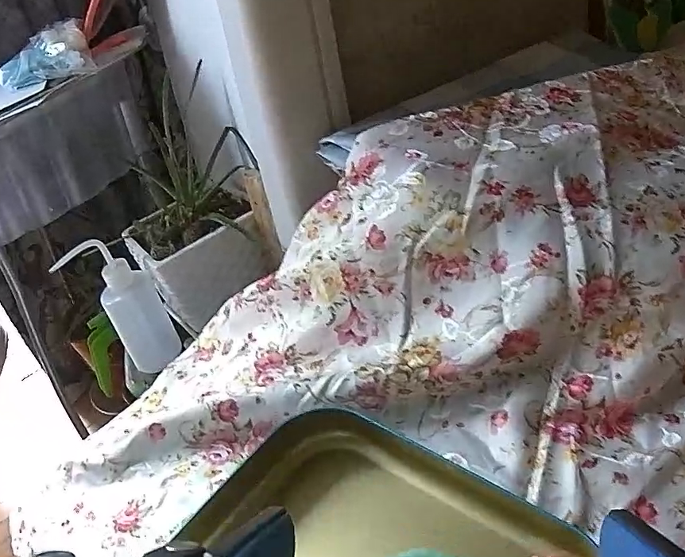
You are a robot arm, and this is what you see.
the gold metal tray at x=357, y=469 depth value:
32.6 centimeters.
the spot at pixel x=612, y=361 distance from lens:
30.7 centimeters.
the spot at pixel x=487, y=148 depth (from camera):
37.5 centimeters.
